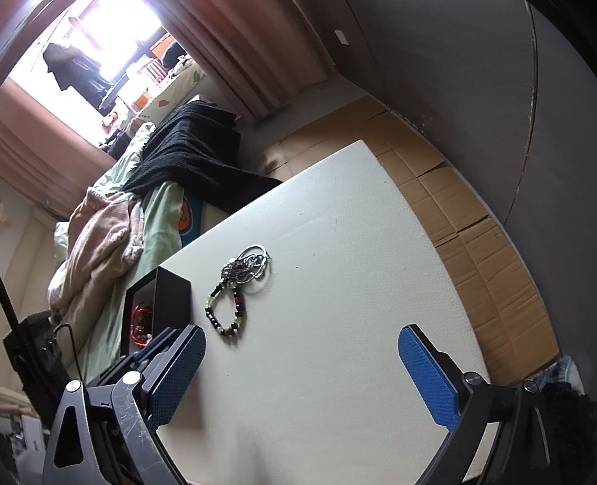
1. What distance is the spot at (323,293) from the camera at? Use a full sentence.
The depth of the spot at (323,293) is 207 mm.
2. Estimate the distance from the camera to the spot at (259,163). Use a full sentence.
The z-distance from the camera to the spot at (259,163) is 1201 mm.
3. Estimate how far from the lens the spot at (480,226) is. Use a full sentence.
The image puts the spot at (480,226) at a depth of 531 mm.
4. distance from the spot at (337,210) to the spot at (323,293)? Reply in plain English.
Straight-line distance, the spot at (337,210) to the spot at (323,293): 87 mm.
5. Depth check: is the spot at (192,97) in front of the spot at (337,210) from the camera's point of view? Reply YES or NO.
NO
6. Tell me how far it is between the spot at (387,198) and the spot at (480,226). Use a full sentence.
The spot at (387,198) and the spot at (480,226) sit about 528 mm from each other.
